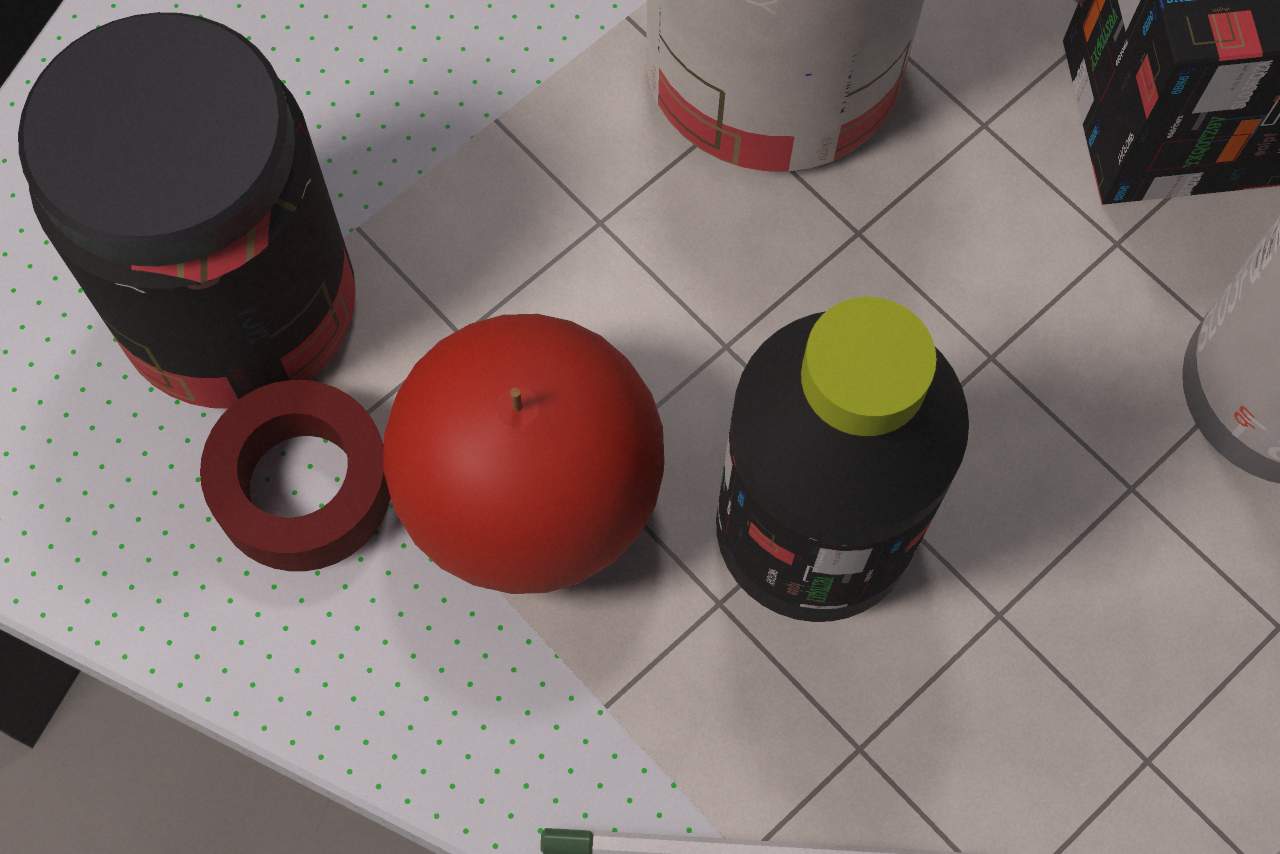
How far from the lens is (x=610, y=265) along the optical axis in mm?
565

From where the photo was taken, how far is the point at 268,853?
1305 mm

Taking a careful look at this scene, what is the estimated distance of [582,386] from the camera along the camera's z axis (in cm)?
47.6

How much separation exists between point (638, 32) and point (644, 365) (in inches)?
4.71

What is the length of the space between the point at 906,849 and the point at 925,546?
90 mm

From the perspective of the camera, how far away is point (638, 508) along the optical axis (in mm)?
487

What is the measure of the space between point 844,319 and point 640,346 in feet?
0.478

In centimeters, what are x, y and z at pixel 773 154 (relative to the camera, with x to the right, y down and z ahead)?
(4.2, -8.5, 56.0)

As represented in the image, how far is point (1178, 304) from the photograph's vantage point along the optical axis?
56.2 cm

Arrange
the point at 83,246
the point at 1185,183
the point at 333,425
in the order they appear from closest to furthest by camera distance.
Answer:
the point at 83,246, the point at 333,425, the point at 1185,183

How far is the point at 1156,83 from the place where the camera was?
0.513 m

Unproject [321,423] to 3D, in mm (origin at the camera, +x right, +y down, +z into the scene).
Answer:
(-94, -1, 530)

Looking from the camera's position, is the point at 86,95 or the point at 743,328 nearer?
the point at 86,95

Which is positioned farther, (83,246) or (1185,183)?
(1185,183)

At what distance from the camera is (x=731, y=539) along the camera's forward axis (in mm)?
505

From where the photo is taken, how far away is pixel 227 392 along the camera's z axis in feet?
1.734

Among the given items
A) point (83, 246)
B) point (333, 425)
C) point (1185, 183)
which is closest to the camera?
point (83, 246)

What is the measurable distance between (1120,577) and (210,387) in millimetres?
273

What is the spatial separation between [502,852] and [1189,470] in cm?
23.4

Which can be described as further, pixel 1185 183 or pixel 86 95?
pixel 1185 183

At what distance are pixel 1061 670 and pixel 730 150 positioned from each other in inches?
7.41

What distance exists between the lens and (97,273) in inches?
18.18

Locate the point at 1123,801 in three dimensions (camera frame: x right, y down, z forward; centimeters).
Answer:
(13.6, 10.6, 50.7)
